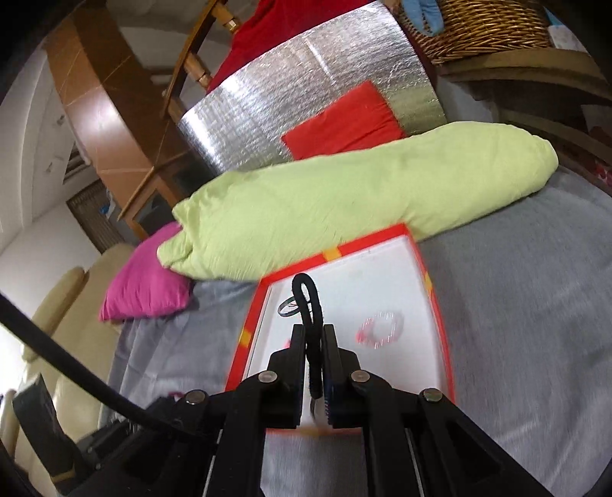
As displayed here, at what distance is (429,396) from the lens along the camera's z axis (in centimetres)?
6.5

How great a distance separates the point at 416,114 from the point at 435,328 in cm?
79.3

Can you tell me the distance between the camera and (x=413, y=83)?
1.872ft

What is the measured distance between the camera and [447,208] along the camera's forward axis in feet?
0.913

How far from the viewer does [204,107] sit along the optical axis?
0.739 metres

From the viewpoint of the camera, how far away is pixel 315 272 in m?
0.386

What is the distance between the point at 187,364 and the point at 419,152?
1.885 ft

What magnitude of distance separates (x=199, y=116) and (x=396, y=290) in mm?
1021

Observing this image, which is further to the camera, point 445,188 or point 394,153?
point 394,153

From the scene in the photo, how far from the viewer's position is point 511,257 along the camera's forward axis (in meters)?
0.207

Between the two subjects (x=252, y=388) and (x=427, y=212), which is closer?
(x=252, y=388)

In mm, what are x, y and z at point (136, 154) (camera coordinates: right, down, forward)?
(-729, -482, 697)

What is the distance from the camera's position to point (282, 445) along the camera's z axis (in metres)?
0.198

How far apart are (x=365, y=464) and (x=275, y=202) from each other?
376mm

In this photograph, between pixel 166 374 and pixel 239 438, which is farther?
pixel 166 374

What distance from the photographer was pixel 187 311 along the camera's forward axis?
0.603 metres

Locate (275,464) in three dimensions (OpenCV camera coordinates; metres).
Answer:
(-0.036, 0.204, 0.182)
